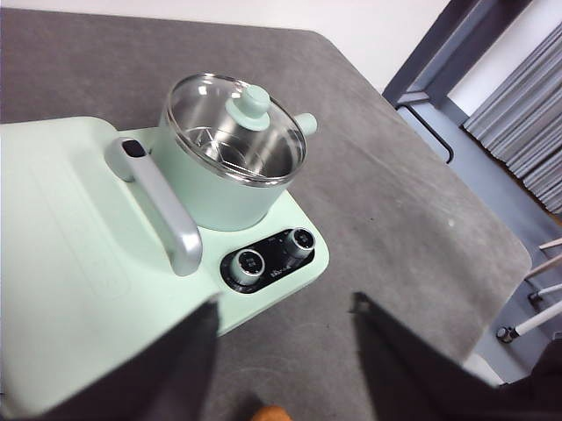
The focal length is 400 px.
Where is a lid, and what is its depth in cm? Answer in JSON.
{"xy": [226, 122], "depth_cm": 41.2}
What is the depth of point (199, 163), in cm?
36.8
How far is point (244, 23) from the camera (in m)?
0.903
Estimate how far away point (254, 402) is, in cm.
40.0
